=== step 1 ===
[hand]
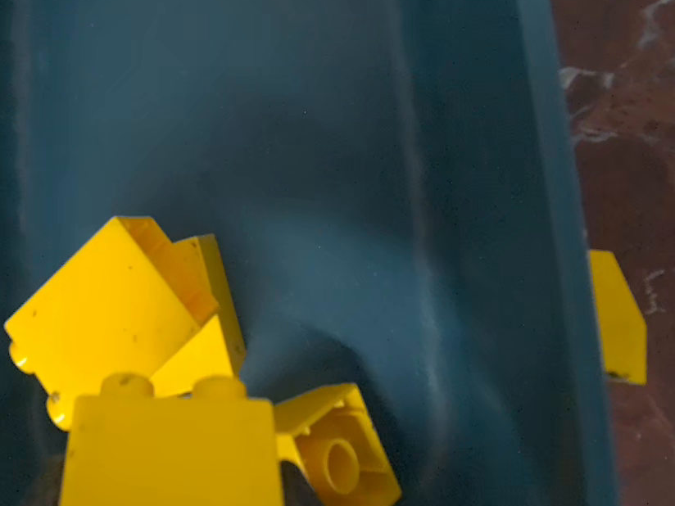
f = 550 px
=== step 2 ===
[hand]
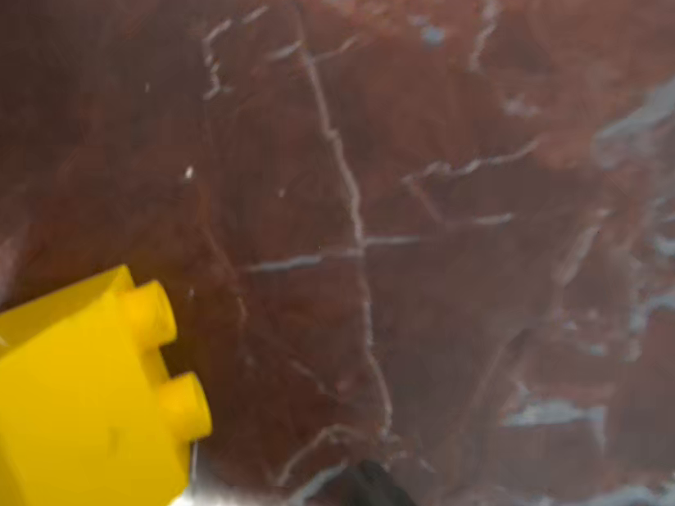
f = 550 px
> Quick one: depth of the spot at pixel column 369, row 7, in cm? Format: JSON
{"result_cm": 9.2}
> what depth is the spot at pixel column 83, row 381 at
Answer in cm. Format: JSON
{"result_cm": 7.3}
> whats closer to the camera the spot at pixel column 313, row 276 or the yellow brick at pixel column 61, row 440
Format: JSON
{"result": "yellow brick at pixel column 61, row 440"}
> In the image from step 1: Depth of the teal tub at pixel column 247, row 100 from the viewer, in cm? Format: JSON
{"result_cm": 18.4}
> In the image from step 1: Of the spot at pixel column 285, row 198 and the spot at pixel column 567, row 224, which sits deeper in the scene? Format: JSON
{"result": "spot at pixel column 285, row 198"}
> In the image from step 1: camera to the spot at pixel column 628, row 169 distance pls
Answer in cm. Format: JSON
{"result_cm": 19.6}
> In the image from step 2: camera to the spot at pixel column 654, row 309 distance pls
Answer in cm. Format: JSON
{"result_cm": 11.3}
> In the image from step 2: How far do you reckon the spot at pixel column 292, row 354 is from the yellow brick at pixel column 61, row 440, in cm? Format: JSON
{"result_cm": 4.3}
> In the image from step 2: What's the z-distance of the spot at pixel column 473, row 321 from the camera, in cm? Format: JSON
{"result_cm": 10.8}
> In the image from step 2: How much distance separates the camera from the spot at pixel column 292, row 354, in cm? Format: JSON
{"result_cm": 10.4}
